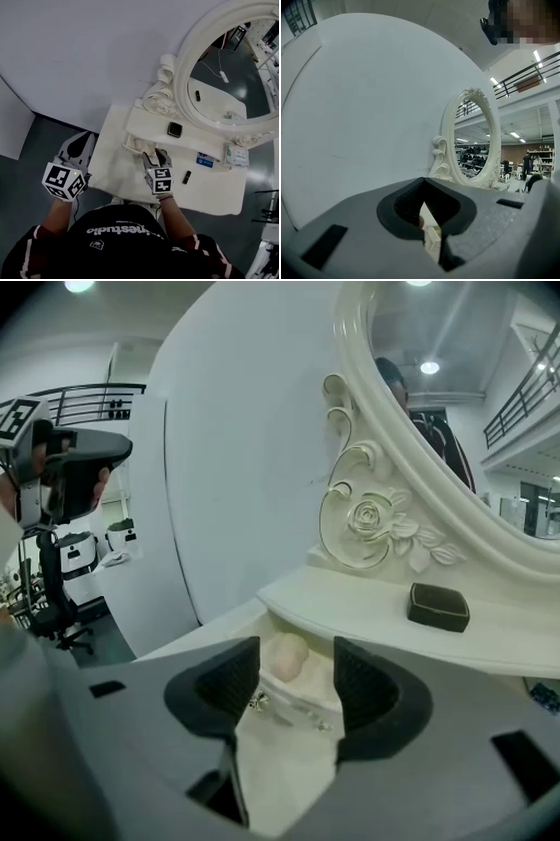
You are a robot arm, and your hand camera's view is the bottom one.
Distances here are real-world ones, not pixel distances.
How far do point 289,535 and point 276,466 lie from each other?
156mm

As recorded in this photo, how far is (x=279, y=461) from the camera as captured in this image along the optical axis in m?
0.325

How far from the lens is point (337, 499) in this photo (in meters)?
0.232

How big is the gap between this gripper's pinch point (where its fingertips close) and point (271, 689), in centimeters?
7.0

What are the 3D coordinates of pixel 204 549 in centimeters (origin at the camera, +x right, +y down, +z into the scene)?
(-35.0, -5.3, 74.3)

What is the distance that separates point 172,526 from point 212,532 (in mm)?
705

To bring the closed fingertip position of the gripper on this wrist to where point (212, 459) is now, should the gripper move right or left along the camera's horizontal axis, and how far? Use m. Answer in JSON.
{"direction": "left", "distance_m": 0.243}

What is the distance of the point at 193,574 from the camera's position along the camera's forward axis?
98.7 cm

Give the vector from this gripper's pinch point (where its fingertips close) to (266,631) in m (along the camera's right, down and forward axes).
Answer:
(-0.021, 0.041, 0.101)

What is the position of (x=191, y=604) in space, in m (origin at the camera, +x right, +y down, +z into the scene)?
(-0.748, 0.359, 1.287)

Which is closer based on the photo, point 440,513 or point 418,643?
point 418,643

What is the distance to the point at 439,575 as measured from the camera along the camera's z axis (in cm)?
16.4

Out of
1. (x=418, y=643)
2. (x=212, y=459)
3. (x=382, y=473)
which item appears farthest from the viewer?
(x=212, y=459)

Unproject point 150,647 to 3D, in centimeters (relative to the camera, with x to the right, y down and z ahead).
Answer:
(-105.4, 68.6, 107.3)

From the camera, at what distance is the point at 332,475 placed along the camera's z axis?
0.753ft

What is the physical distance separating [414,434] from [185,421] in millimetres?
965

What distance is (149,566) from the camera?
1035mm

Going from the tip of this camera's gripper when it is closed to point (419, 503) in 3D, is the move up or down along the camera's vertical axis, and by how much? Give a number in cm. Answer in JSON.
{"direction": "up", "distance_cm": 12.4}

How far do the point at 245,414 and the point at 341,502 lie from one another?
0.366 metres

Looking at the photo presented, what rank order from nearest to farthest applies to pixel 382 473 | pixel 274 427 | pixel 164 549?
pixel 382 473
pixel 274 427
pixel 164 549

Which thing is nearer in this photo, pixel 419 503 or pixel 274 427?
pixel 419 503

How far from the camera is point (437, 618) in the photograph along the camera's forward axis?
0.120 metres

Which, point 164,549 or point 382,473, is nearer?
point 382,473

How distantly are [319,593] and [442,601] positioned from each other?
15.2 cm

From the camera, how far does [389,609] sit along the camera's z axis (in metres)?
0.165

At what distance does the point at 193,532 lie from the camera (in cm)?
80.5

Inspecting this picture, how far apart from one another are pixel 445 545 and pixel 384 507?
9.5cm
